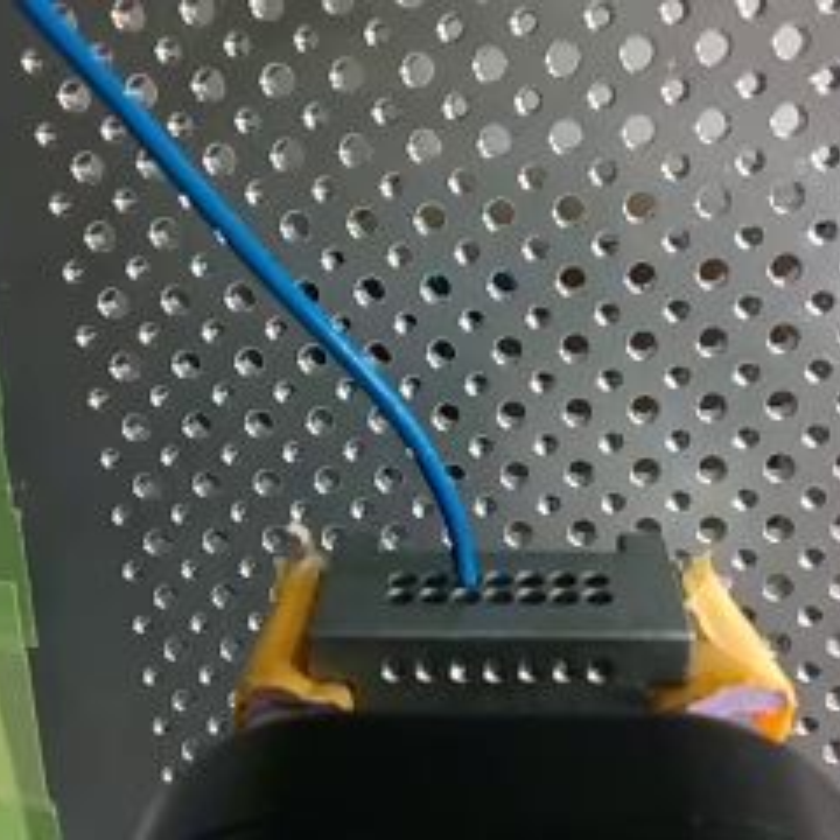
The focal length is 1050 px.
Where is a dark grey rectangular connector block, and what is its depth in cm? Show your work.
Location: (558, 638)
Opposite edges: (313, 623), (687, 623)
Apparent span = 687 - 313 = 374 px
Actual span: about 4.0 cm
Depth = focal length * actual span / apparent span = 1050 * 4.0 / 374 = 11.2 cm
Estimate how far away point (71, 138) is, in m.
0.308
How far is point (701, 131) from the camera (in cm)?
29.2
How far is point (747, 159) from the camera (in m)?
0.296
